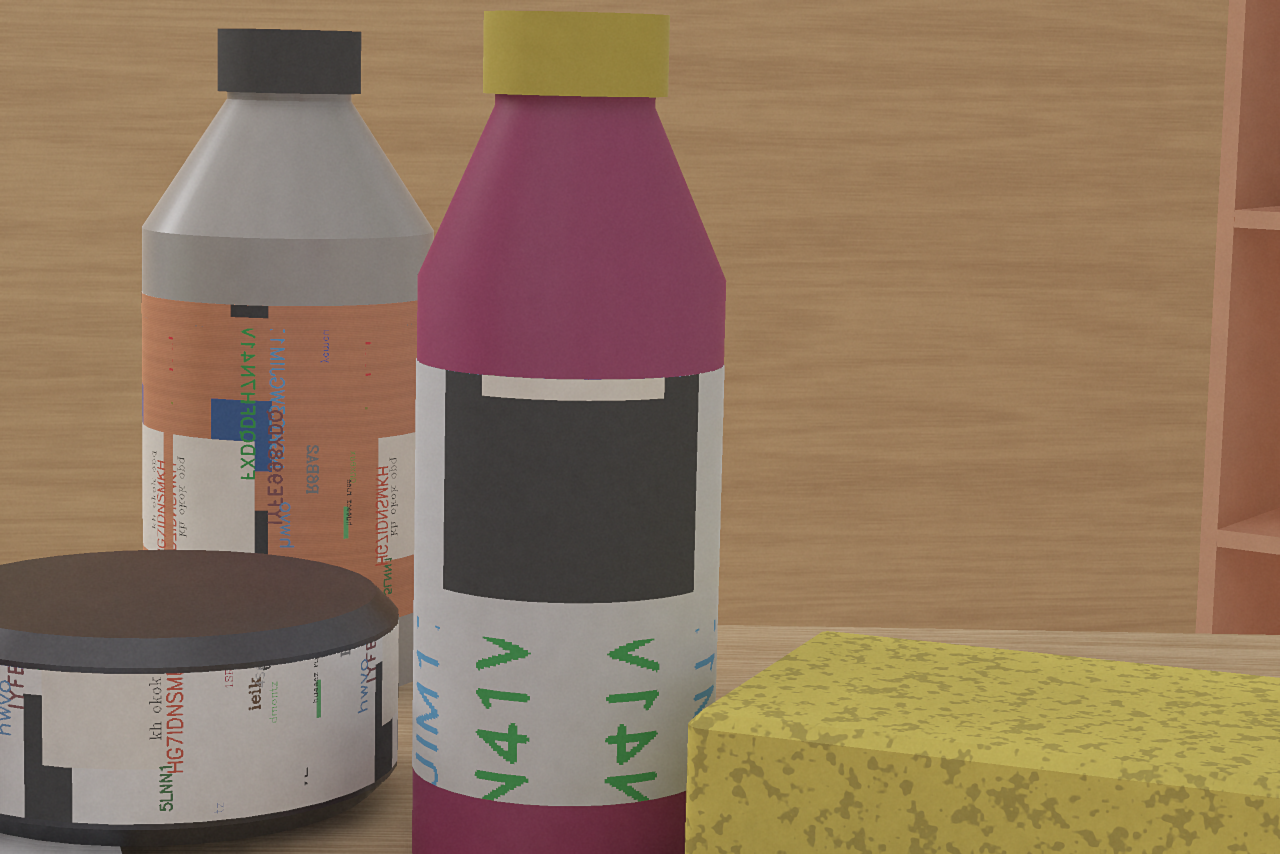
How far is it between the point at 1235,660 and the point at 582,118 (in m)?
0.254

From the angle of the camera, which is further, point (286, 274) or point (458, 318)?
point (286, 274)

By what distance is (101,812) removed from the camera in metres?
0.421

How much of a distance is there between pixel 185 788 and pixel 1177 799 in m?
0.162

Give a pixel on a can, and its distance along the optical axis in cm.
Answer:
[190,695], 42.0 cm

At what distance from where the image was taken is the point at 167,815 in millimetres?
422

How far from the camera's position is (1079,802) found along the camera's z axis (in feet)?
1.188

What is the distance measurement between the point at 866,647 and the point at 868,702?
0.038 meters

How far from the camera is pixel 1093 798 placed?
361 mm

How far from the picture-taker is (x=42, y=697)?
420 millimetres

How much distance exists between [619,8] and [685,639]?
7.907 ft

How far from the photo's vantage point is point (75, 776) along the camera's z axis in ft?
1.380

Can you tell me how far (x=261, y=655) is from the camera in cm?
42.6

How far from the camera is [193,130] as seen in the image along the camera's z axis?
271.2 cm

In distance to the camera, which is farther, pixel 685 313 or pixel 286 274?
pixel 286 274

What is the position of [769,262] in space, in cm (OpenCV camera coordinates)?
(14.2, -18.1, 284.6)

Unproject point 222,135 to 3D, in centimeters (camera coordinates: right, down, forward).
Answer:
(-8.6, -6.0, 53.5)

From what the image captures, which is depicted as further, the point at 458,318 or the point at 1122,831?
the point at 458,318
